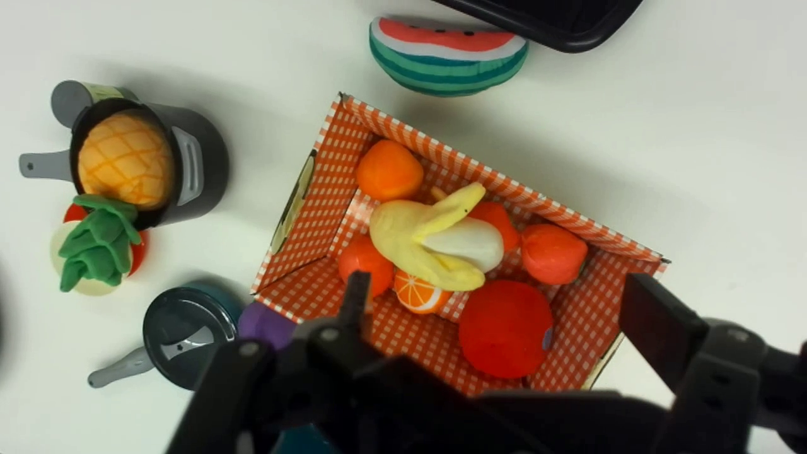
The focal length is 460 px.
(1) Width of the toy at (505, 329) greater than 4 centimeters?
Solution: yes
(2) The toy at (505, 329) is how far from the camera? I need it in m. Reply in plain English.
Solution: Along the camera's viewing axis, the toy at (505, 329) is 0.395 meters out.
